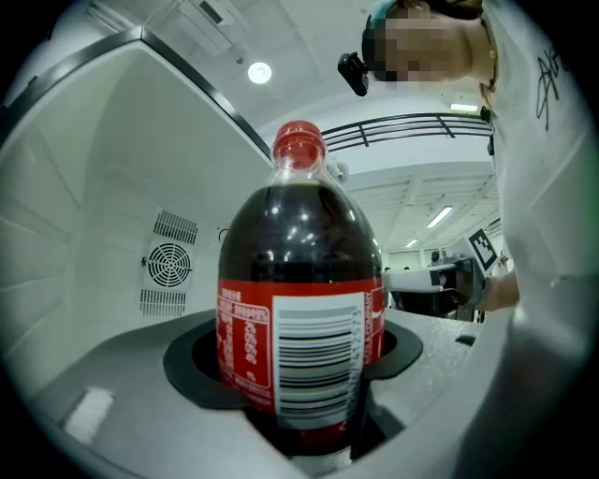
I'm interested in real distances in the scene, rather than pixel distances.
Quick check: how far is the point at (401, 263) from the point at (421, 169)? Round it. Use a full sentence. The real-world distance between the point at (401, 263) and the point at (421, 169) is approximately 5.3 metres.
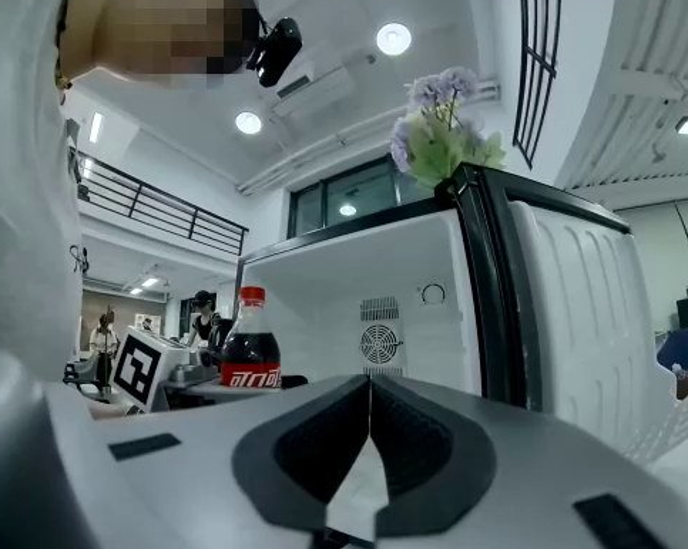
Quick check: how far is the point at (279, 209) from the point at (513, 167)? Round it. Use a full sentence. The real-world distance between the point at (279, 209) and the point at (513, 167) is approximately 4.7 metres.
